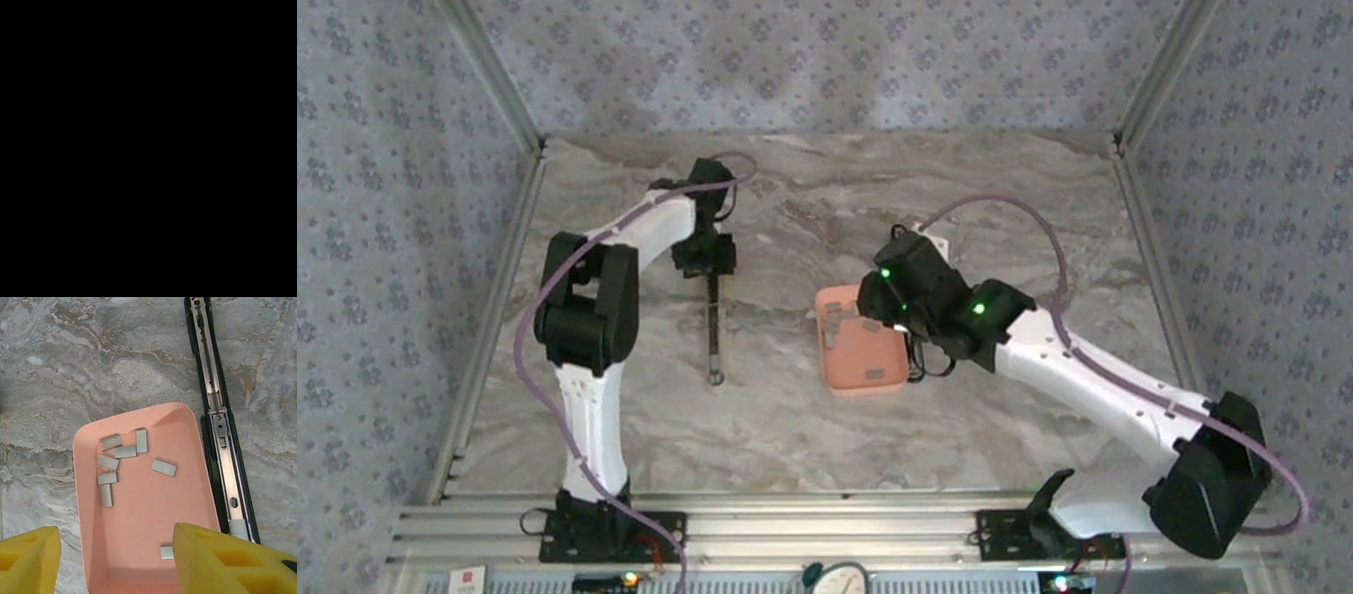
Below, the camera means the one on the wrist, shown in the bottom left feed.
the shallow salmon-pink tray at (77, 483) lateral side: left
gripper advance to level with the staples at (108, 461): 182mm
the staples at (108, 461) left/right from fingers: left 7mm
